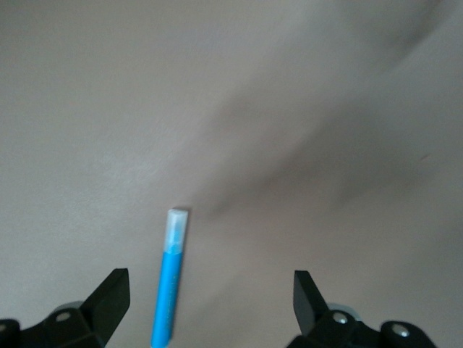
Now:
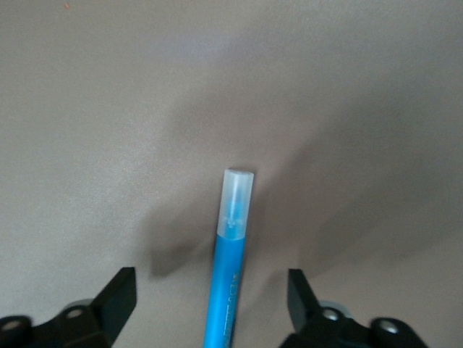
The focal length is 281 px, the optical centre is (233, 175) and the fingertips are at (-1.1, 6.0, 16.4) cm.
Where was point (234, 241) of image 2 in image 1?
[174, 255]
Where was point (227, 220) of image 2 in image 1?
[169, 242]
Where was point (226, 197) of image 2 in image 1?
[169, 228]
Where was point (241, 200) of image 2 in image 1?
[179, 229]
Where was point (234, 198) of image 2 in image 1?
[173, 228]
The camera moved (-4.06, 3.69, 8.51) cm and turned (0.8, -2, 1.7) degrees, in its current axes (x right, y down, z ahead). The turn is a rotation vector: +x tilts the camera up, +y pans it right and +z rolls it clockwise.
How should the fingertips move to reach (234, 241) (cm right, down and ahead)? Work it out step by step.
In image 1: (174, 255)
Lens distortion: small
With the camera's turn undone = (174, 255) rotated by (-0.8, 2, -1.7) degrees = (186, 260)
Disparity in x = 186 − 234 = -48 px
Pixels from centre = 186 − 233 = -47 px
Depth = (focal length × move right − pixels from centre × move ahead) / disparity = (281 × (-4.06) − (-47) × 8.51) / (-48) = (-1140.86 − (-399.97)) / (-48) = -740.89 / (-48) = 15.4 cm
Right of the camera = (x − centre x) × depth / focal length = (234 − 233) × 15.4 / 281 = 0.1 cm
Down from the camera = (y − centre y) × depth / focal length = (241 − 175) × 15.4 / 281 = 3.6 cm
Offset = (right, down, depth) − fingertips = (0.1, 3.6, 15.4) − (-1.1, 6.0, 16.4) = (1.2, -2.4, -1.0) cm
Would the fingertips close on that exact spot? no
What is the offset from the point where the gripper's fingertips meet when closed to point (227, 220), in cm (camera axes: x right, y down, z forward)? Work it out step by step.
In image 1: (169, 242)
Lens distortion: small
With the camera's turn undone = (169, 242) rotated by (-0.8, 2, -1.7) degrees = (181, 247)
Disparity in x = 181 − 227 = -46 px
Pixels from centre = 181 − 233 = -52 px
Depth = (focal length × move right − pixels from centre × move ahead) / disparity = (281 × (-4.06) − (-52) × 8.51) / (-46) = (-1140.86 − (-442.52)) / (-46) = -698.34 / (-46) = 15.2 cm
Right of the camera = (x − centre x) × depth / focal length = (227 − 233) × 15.2 / 281 = -0.3 cm
Down from the camera = (y − centre y) × depth / focal length = (220 − 175) × 15.2 / 281 = 2.4 cm
Offset = (right, down, depth) − fingertips = (-0.3, 2.4, 15.2) − (-1.1, 6.0, 16.4) = (0.8, -3.6, -1.2) cm
Would the fingertips close on that exact spot? no
